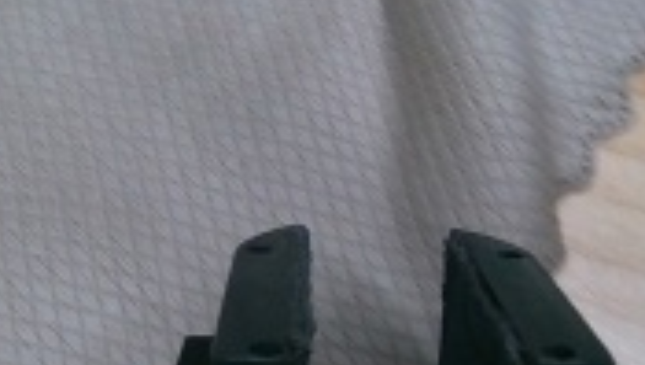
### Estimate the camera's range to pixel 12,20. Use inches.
About 5.4 in

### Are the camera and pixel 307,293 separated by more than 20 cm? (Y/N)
N

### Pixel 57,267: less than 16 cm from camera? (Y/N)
Y

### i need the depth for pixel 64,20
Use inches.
About 5.4 in

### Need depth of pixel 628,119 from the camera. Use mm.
About 132 mm

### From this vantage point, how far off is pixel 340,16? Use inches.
About 5.5 in

